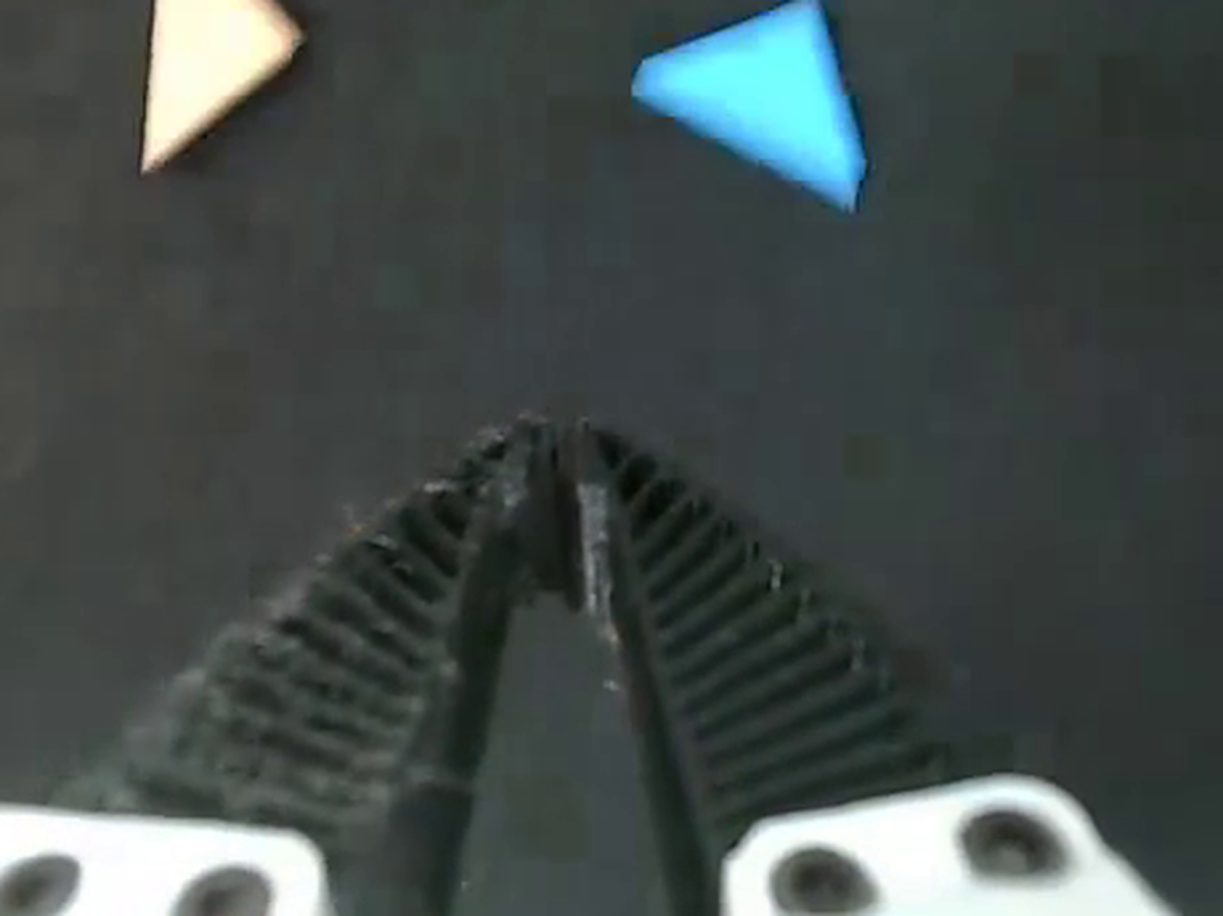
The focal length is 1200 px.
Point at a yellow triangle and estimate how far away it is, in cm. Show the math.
Position in the image: (226, 35)
Endpoints: (154, 27), (300, 38)
Size in the image = √((300 - 154)² + (38 - 27)²) = 146 px
Actual size ≈ 2.7 cm
Distance from the camera = focal length · actual size / size in the image = 1200 · 2.7 / 146 = 22.2 cm
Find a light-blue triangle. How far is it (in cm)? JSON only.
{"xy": [757, 83], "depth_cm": 23.4}
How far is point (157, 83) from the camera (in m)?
0.229
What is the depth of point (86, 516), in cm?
24.3
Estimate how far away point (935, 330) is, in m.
0.254
